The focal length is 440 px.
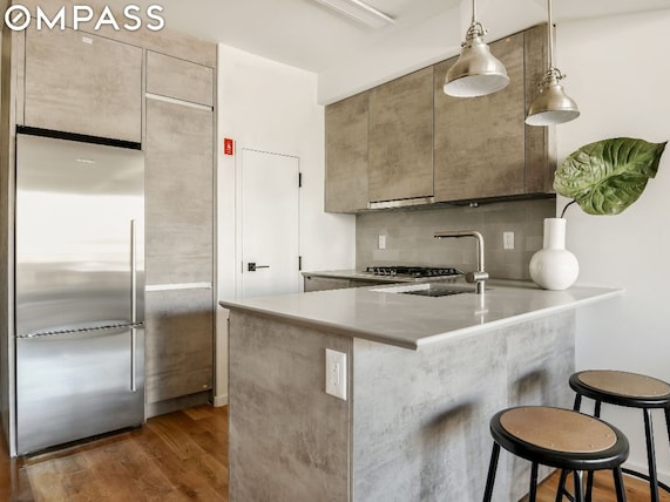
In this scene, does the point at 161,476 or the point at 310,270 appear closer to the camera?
the point at 161,476

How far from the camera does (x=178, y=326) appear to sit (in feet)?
10.3

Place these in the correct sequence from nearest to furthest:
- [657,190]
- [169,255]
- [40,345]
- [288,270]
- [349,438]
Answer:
[349,438] → [657,190] → [40,345] → [169,255] → [288,270]

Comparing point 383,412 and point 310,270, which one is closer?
point 383,412

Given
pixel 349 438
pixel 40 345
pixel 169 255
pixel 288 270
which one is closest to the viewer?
pixel 349 438

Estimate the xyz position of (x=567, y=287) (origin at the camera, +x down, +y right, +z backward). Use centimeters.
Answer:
(19, 120, -223)

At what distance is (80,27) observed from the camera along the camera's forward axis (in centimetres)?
274

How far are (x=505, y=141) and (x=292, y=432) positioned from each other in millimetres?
2072

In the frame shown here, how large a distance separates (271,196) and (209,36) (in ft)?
4.08

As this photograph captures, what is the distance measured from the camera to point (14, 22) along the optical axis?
2562 mm

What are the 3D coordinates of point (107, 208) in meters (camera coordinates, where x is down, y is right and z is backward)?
(-0.26, -1.38, -2.70)

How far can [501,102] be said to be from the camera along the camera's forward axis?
2633 mm

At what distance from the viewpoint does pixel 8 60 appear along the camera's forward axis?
2647mm

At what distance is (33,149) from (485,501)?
9.16ft

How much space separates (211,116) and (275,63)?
0.77 metres

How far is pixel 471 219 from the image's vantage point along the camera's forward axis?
3.23 metres

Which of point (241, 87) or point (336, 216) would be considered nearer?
point (241, 87)

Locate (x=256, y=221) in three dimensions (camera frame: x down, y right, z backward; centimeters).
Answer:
(-24, -63, -353)

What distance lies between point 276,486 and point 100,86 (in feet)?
8.48

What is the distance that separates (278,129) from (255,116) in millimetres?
236

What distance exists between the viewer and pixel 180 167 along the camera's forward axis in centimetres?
312

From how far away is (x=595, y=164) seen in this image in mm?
2154

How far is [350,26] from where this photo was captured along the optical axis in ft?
10.1
